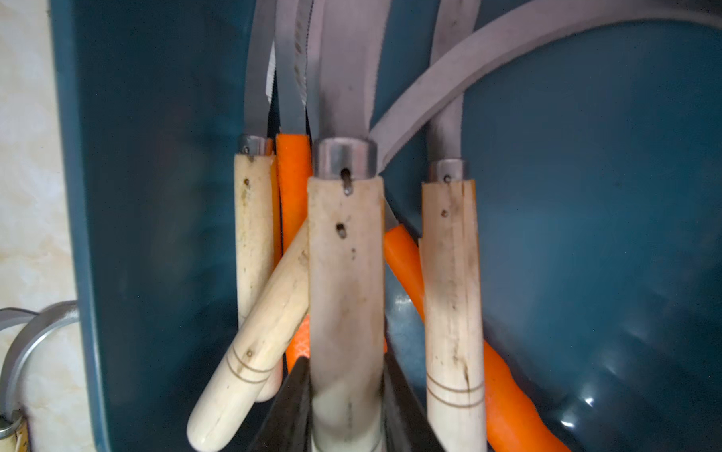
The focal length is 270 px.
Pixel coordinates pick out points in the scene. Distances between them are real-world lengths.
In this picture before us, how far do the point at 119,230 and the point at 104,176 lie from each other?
20 millimetres

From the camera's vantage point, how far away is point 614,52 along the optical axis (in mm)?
110

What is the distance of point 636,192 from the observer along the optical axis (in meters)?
0.124

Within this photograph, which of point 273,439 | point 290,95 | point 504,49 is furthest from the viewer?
point 290,95

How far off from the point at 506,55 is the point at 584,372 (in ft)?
0.512

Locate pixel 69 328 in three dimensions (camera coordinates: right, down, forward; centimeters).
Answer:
(-22.0, 7.2, 19.2)

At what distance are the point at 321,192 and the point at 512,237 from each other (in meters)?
0.106

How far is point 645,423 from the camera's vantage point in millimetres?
132

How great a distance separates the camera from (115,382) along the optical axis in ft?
0.360

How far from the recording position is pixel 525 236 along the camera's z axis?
0.441 feet

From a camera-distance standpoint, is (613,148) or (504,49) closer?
(504,49)

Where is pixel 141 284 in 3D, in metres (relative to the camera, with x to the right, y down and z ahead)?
(-0.095, 0.024, 0.111)

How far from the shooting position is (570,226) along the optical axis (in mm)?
131

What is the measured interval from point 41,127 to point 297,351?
0.199 meters

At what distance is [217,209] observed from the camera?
0.459 feet

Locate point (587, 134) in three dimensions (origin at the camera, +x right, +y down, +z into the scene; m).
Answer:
(0.097, -0.037, 0.120)

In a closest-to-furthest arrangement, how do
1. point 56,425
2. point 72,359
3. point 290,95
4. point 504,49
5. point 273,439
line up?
1. point 273,439
2. point 504,49
3. point 290,95
4. point 72,359
5. point 56,425

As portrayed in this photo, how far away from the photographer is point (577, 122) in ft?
0.389

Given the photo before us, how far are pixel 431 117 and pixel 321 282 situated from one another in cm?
7.5

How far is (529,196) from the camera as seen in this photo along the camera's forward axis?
0.129 metres

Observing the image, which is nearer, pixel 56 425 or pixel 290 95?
pixel 290 95

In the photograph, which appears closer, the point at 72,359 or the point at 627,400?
the point at 627,400

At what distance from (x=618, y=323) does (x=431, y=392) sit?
10.2 cm
